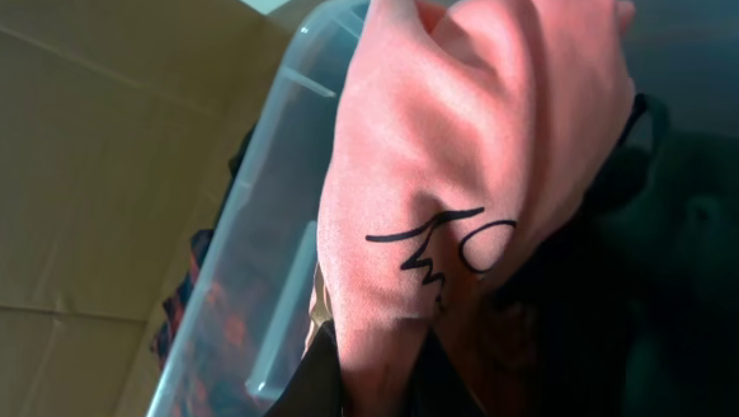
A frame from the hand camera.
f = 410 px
1. How far from the camera would you say the surface at (226, 48) is? Roughly is fine.
0.72 metres.
2. Find the distance between the surface at (417, 196) and the camera. Roughly is fine.
0.08 metres.
3. How far back from the surface at (455, 95) is the surface at (236, 65) along the optical axis? Roughly is fine.
0.65 metres.
4. Hey, which is nearer the camera, the surface at (9, 181) or the surface at (107, 331)?
The surface at (9, 181).
5. What is the depth value of the surface at (221, 273)? Roughly is fine.
0.19 metres.
